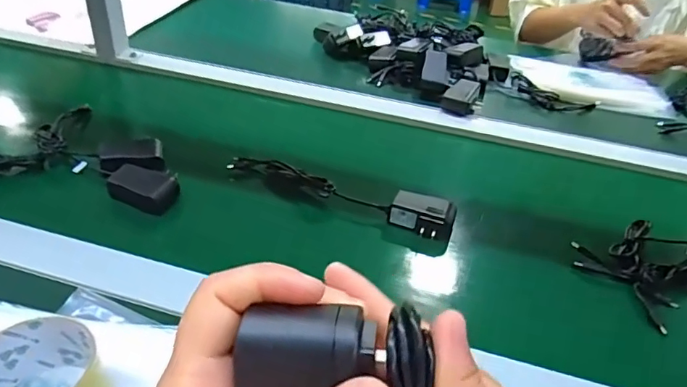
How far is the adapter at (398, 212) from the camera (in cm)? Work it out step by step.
Opposite edges: (225, 166), (454, 223)
Real size ≈ 28.3 cm
Size in the image = √((454 − 225)² + (223 − 166)²) = 236 px
Focal length ≈ 520 px
Depth = focal length × real size / size in the image = 520 × 28.3 / 236 = 62.4 cm
